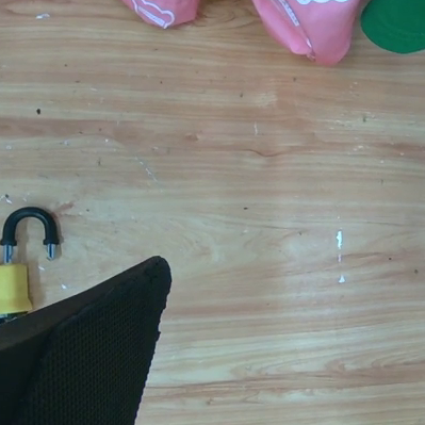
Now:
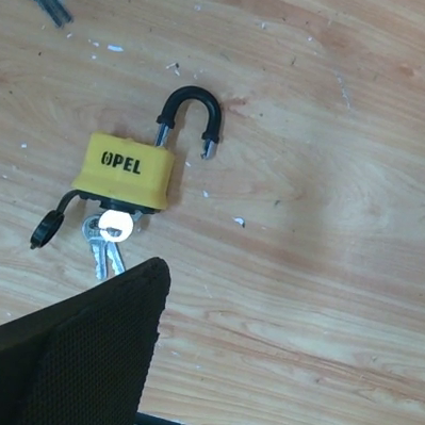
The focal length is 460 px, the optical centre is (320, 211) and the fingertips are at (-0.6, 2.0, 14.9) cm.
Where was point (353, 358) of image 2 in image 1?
[231, 374]
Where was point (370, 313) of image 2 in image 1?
[231, 333]
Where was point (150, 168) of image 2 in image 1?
[3, 283]
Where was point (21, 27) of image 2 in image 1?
out of view
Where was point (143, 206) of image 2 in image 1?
[6, 314]
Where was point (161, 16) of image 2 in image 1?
out of view
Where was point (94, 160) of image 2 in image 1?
out of view
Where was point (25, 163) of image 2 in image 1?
out of view
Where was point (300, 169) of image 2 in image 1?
[134, 241]
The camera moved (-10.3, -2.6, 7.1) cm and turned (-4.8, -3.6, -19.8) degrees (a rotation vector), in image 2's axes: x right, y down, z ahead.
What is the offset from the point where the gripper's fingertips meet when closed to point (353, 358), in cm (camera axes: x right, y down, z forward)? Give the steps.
In image 1: (231, 374)
Lens distortion: small
Corrected for the turn = (231, 374) rotated by (4.8, 3.6, 19.8) degrees = (220, 298)
Parallax in x = 220 - 353 = -133 px
Pixels from centre = 220 - 320 = -100 px
Depth = (focal length * move right - pixels from centre * move ahead) / parallax = (460 * (-10.3) - (-100) * 7.1) / (-133) = (-4738 - (-710)) / (-133) = -4028 / (-133) = 30.3 cm
Right of the camera = (x - centre x) * depth / focal length = (353 - 320) * 30.3 / 460 = 2.2 cm
Down from the camera = (y - centre y) * depth / focal length = (358 - 211) * 30.3 / 460 = 9.7 cm
From the fingertips = (right, down, depth) - fingertips = (2.2, 9.7, 30.3) - (-0.6, 2.0, 14.9) = (2.8, 7.7, 15.4) cm
Is that point where the fingertips would close? no
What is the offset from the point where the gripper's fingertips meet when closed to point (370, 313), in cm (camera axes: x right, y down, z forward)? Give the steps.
In image 1: (231, 333)
Lens distortion: small
Corrected for the turn = (231, 333) rotated by (4.8, 3.6, 19.8) degrees = (233, 261)
Parallax in x = 233 - 370 = -137 px
Pixels from centre = 233 - 320 = -87 px
Depth = (focal length * move right - pixels from centre * move ahead) / parallax = (460 * (-10.3) - (-87) * 7.1) / (-137) = (-4738 - (-617.7)) / (-137) = -4120.3 / (-137) = 30.1 cm
Right of the camera = (x - centre x) * depth / focal length = (370 - 320) * 30.1 / 460 = 3.3 cm
Down from the camera = (y - centre y) * depth / focal length = (313 - 211) * 30.1 / 460 = 6.7 cm
From the fingertips = (right, down, depth) - fingertips = (3.3, 6.7, 30.1) - (-0.6, 2.0, 14.9) = (3.9, 4.7, 15.2) cm
Is that point where the fingertips would close? no
